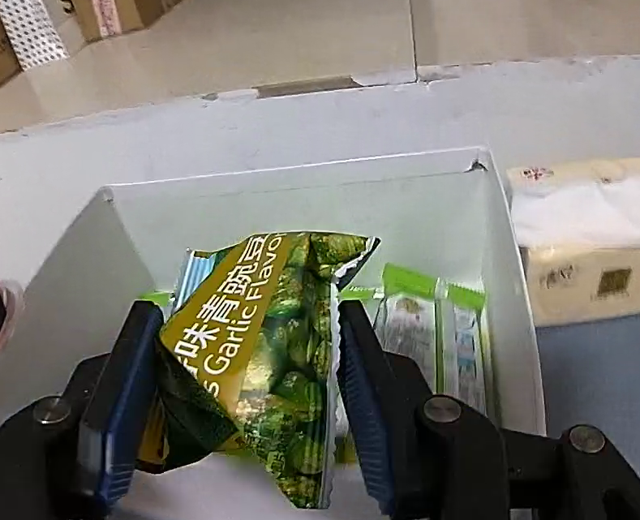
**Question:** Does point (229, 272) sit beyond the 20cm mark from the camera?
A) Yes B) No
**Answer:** B

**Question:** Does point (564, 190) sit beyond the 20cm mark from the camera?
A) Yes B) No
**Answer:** A

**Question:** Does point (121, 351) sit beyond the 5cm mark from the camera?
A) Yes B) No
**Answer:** A

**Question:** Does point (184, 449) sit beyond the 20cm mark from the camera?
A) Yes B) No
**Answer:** B

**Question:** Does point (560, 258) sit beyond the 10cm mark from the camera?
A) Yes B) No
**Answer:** A

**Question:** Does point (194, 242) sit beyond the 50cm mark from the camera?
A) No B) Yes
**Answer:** A

